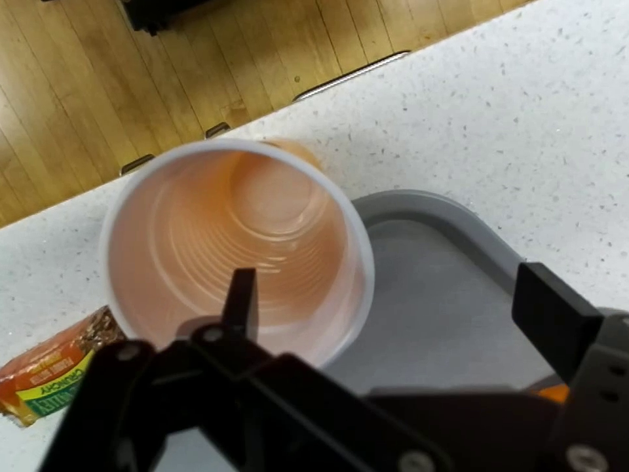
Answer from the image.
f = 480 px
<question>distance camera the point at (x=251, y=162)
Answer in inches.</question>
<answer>10 inches</answer>
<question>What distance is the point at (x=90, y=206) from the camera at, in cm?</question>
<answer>28 centimetres</answer>
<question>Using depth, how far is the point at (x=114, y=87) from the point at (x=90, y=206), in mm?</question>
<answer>968 millimetres</answer>
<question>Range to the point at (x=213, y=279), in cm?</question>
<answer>22 centimetres</answer>
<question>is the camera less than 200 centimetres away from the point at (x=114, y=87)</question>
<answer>Yes</answer>
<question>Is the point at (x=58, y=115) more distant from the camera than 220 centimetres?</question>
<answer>No</answer>
